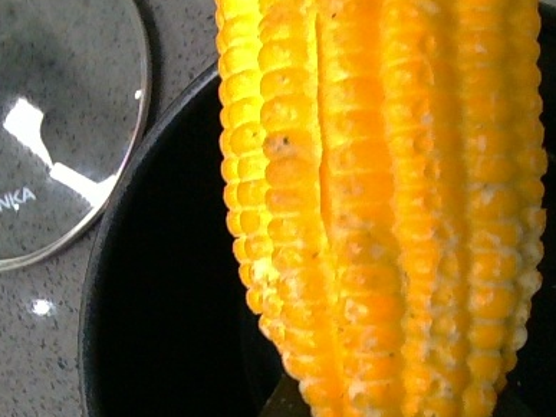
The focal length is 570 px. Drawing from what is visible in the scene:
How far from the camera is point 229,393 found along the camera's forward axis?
0.212 meters

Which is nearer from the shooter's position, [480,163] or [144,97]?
[480,163]

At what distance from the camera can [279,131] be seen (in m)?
0.076

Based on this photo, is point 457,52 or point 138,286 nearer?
point 457,52

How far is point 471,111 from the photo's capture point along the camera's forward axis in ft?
0.233

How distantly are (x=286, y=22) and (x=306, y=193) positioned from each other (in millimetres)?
23

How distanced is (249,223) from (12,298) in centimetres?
25.3

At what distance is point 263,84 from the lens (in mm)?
79

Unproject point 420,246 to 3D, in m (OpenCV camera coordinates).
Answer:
(0.018, 0.005, 0.070)

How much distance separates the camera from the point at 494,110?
7.1 cm

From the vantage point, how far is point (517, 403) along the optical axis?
0.250ft

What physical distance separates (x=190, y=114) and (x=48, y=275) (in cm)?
16.4

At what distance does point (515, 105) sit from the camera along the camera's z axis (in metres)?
0.073

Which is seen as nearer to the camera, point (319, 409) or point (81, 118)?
point (319, 409)

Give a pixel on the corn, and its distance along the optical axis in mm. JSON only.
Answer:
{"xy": [381, 187], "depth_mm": 71}

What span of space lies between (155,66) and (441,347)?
241 mm

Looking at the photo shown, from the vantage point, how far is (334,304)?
74 millimetres

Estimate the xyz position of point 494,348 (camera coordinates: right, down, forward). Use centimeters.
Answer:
(2.8, 1.8, 7.2)
